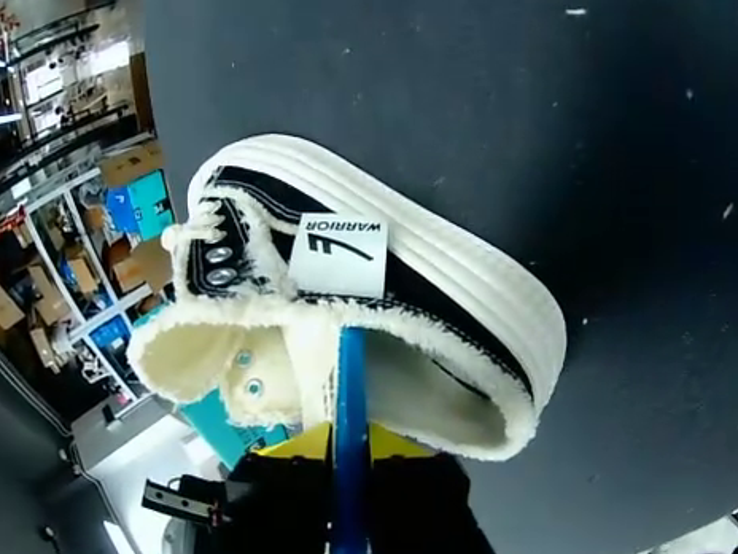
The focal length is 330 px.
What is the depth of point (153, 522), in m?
2.58
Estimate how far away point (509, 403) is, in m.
0.10
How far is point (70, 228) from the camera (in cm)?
202.9
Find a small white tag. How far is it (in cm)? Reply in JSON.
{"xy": [341, 247], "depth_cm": 12.0}
